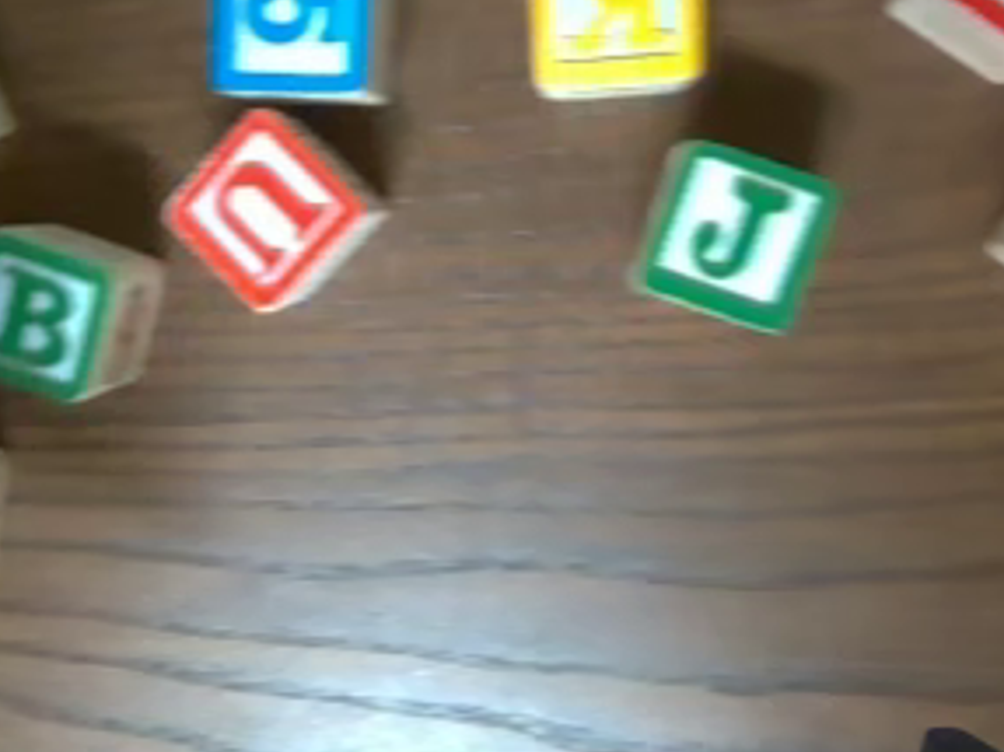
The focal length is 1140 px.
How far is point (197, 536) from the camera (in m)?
0.276
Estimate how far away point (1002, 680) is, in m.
0.254
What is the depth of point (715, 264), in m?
0.217
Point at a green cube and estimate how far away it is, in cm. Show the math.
Pixel: (746, 211)
Edges: (656, 210), (815, 263)
Span in pixels = √((815 − 656)² + (263 − 210)²) = 168 px
Actual span ≈ 3.2 cm
Distance from the camera = focal length × actual span / span in pixels = 1140 × 3.2 / 168 = 21.7 cm
